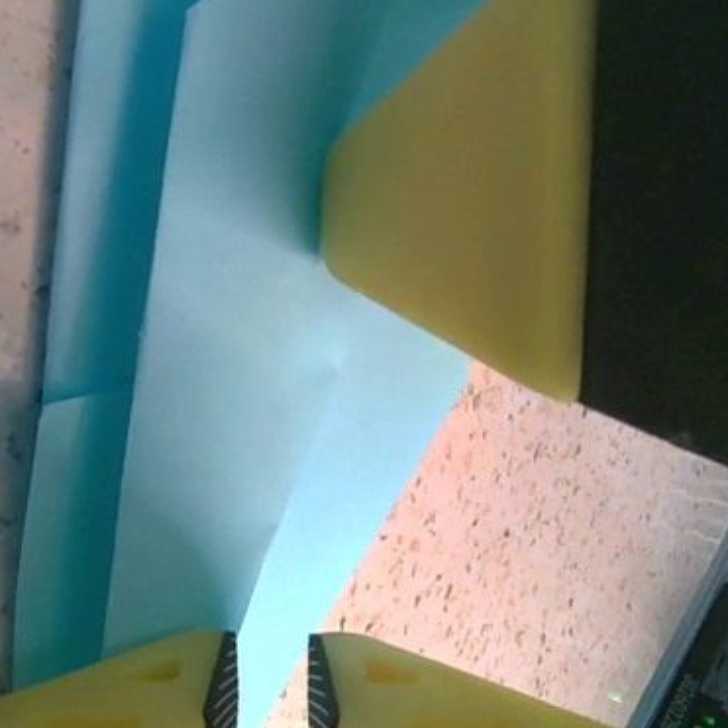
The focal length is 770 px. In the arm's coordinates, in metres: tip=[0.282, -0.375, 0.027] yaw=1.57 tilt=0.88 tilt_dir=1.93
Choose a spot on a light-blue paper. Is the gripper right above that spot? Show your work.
Light-blue paper: at (244, 415)
Spot straight below the gripper: (192, 626)
Error right in the picture: about 0.006 m
Error up in the picture: about 0.029 m
Picture right, in the arm's axes = (cos(yaw), sin(yaw)) = (cos(1.57), sin(1.57)) = (0.001, 1.000)
Picture up, in the arm's axes = (-sin(yaw), cos(yaw)) = (-1.000, 0.001)
Move = error right * picture right + error up * picture up = 0.006 * (0.001, 1.000) + 0.029 * (-1.000, 0.001) = (-0.029, 0.006) m
Target = tip + move = (0.282, -0.375) + (-0.029, 0.006) = (0.253, -0.369) m
Distance to move = sqrt((-0.029)^2 + 0.006^2) = 0.030 m
Lined up (within 0.02 m)? 0.030 >= 0.02, so no
